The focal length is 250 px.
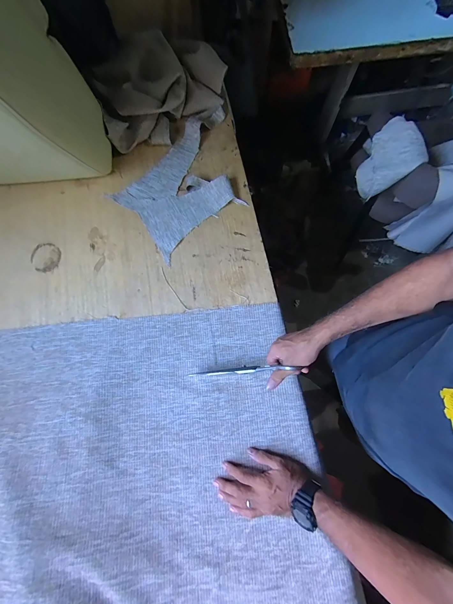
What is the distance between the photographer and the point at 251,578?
468 mm

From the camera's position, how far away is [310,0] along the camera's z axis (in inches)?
36.38

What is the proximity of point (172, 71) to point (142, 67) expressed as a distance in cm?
7.7

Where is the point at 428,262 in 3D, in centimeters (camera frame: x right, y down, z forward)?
(29.6, -5.8, 36.9)

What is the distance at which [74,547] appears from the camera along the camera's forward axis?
1.501 feet

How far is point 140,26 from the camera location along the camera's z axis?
2.222ft

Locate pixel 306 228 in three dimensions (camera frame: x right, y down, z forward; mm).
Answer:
(482, -447, 1529)

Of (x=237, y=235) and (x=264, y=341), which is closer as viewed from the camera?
(x=264, y=341)

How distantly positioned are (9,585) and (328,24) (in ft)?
5.960

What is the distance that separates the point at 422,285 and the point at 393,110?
1725 millimetres

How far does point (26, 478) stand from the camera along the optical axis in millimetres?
488

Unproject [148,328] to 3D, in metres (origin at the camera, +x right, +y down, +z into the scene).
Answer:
(-0.182, 0.063, 0.586)

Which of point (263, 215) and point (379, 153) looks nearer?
point (379, 153)

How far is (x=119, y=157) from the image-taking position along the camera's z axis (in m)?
0.693

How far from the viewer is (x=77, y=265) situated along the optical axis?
2.062 feet

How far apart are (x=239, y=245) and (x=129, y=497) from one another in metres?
0.587

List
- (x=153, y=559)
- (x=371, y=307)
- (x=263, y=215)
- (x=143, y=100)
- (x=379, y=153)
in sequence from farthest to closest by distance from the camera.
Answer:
(x=263, y=215) > (x=379, y=153) > (x=143, y=100) > (x=153, y=559) > (x=371, y=307)

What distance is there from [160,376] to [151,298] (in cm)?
18.3

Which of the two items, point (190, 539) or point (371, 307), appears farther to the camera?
point (190, 539)

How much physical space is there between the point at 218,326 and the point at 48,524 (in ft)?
1.588

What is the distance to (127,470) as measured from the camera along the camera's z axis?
1.690 feet

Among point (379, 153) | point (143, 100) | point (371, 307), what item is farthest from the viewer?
point (379, 153)

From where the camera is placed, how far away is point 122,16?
2.120 ft
